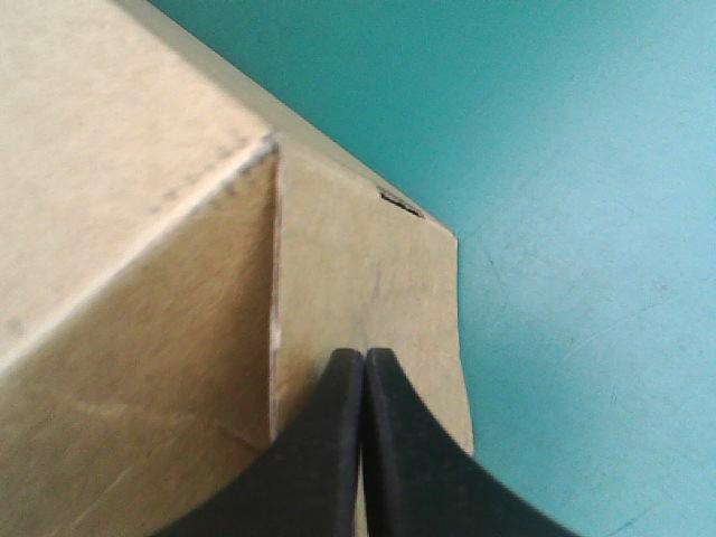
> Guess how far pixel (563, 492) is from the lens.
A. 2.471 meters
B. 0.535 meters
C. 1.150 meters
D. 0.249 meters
D. 0.249 meters
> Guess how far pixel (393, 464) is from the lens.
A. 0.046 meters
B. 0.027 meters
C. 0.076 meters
C. 0.076 meters
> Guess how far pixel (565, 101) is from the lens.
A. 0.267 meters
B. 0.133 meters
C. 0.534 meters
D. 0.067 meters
A. 0.267 meters
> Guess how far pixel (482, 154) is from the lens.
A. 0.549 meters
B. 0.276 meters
B. 0.276 meters
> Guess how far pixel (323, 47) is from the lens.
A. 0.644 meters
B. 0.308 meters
B. 0.308 meters
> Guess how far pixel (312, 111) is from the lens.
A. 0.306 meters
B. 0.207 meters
A. 0.306 meters
